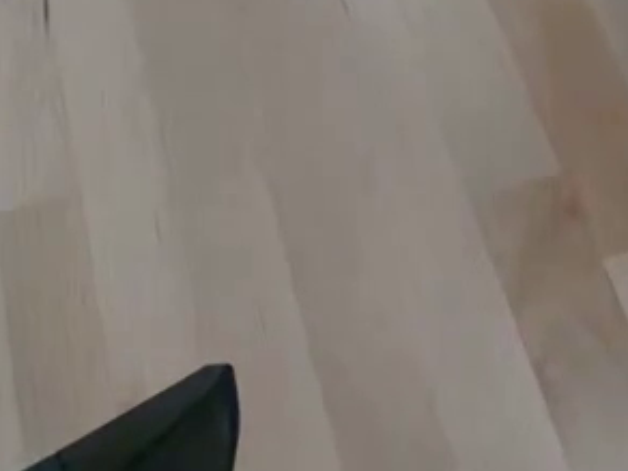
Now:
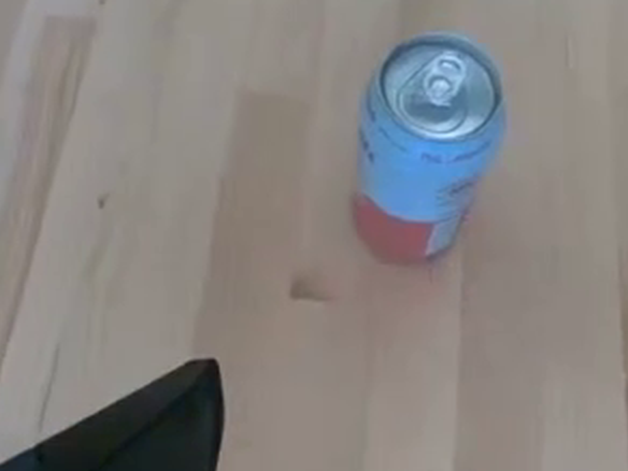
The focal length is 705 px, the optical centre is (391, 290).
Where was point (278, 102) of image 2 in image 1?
[40, 205]
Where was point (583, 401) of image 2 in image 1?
[490, 410]
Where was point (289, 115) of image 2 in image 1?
[56, 215]
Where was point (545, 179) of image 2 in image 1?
[364, 163]
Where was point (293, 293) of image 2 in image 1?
hidden
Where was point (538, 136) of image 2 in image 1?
[341, 116]
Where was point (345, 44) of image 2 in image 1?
[93, 105]
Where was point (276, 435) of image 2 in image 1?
out of view
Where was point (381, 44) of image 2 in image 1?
[133, 87]
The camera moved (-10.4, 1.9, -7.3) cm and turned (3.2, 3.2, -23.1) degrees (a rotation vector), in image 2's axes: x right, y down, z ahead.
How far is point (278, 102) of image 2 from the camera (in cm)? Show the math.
Same point in image 1: (40, 205)
Lens distortion: small
Without the rotation = (40, 205) rotated by (-3.2, -3.2, 23.1) degrees = (50, 101)
Parallax in x = 50 − 278 = -228 px
Pixels from centre = 50 − 391 = -341 px
Depth = (focal length × move right − pixels from centre × move ahead) ÷ parallax = (705 × (-10.4) − (-341) × (-7.3)) ÷ (-228) = (-7332 − 2489.3) ÷ (-228) = -9821.3 ÷ (-228) = 43.1 cm
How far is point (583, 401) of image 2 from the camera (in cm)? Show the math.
Same point in image 1: (490, 410)
Lens distortion: small
Without the rotation = (490, 410) rotated by (-3.2, -3.2, 23.1) degrees = (389, 471)
Parallax in x = 389 − 583 = -194 px
Pixels from centre = 389 − 391 = -2 px
Depth = (focal length × move right − pixels from centre × move ahead) ÷ parallax = (705 × (-10.4) − (-2) × (-7.3)) ÷ (-194) = (-7332 − 14.6) ÷ (-194) = -7346.6 ÷ (-194) = 37.9 cm
